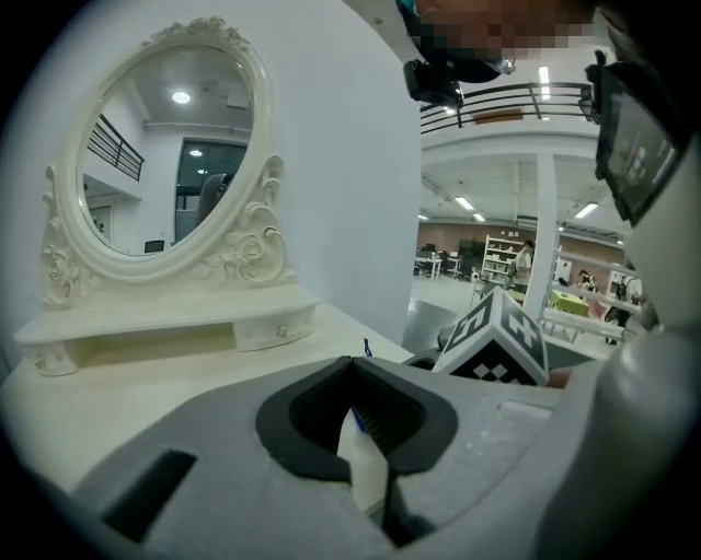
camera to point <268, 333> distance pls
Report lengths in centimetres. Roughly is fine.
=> 29
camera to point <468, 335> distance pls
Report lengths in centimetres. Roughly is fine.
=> 10
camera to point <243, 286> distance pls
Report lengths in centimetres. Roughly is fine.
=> 35
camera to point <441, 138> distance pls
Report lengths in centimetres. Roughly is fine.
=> 188
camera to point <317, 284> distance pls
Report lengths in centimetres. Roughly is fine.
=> 52
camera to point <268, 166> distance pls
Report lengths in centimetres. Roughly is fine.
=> 32
